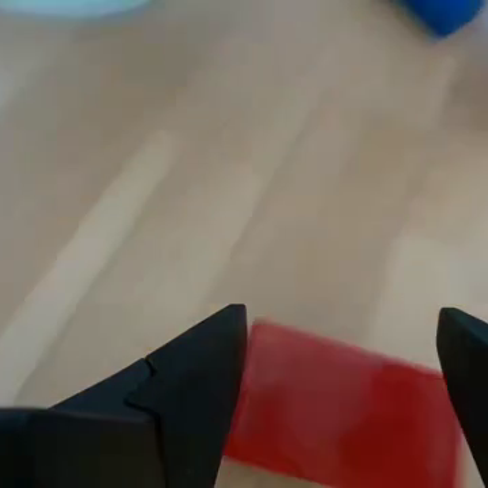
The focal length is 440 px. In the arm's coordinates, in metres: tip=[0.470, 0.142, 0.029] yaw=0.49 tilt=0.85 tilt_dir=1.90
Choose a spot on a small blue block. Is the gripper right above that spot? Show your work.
Small blue block: pixel (445, 19)
Going straight down, the gripper lands at: (321, 348)
Gap right in the image ~ 0.055 m
Gap up in the image ~ 0.142 m
Image right, in the arm's axes = (cos(yaw), sin(yaw)) = (cos(0.49), sin(0.49)) = (0.882, 0.471)
Image up, in the arm's axes = (-sin(yaw), cos(yaw)) = (-0.471, 0.882)
Move = gap right * image right + gap up * image up = 0.055 * (0.882, 0.471) + 0.142 * (-0.471, 0.882) = (-0.018, 0.151) m
New position = tip + move = (0.470, 0.142) + (-0.018, 0.151) = (0.452, 0.293) m
Distance to move = sqrt((-0.018)**2 + 0.151**2) = 0.152 m
Lined up (within 0.02 m)? 0.152 >= 0.02, so no
